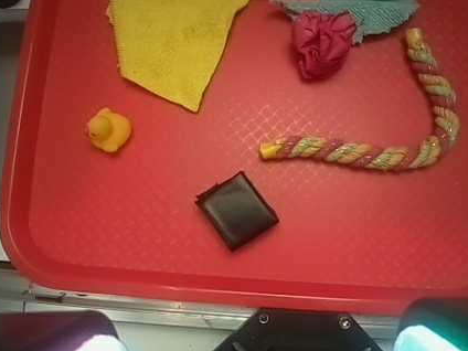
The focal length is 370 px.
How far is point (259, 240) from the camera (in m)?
0.291
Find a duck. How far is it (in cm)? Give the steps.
Location: (108, 129)
Opposite edges: (93, 145), (122, 116)
Apparent size = sqrt((122 - 93)^2 + (145 - 116)^2) = 41 px
Actual size ≈ 3.2 cm
Distance = focal length * actual size / apparent size = 370 * 3.2 / 41 = 28.9 cm
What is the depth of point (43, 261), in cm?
28.6
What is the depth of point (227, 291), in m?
0.278
